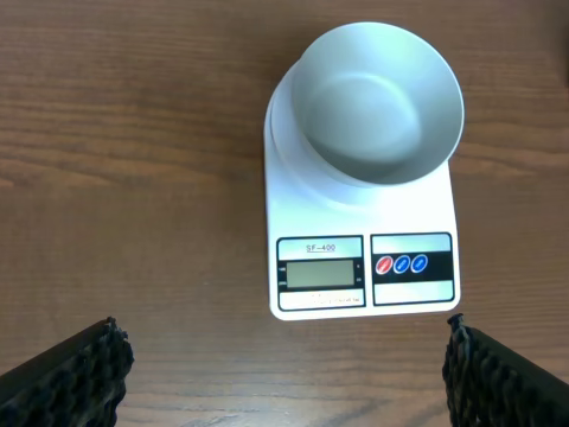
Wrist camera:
Q: How far must I translate sideways so my jaws align with the scale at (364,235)? Measure in centimeters. Just the number. Use signs: + is right.
A: 5.6
Q: Depth estimate for the scale, please. Measure in centimeters. Just the number.
A: 29.9
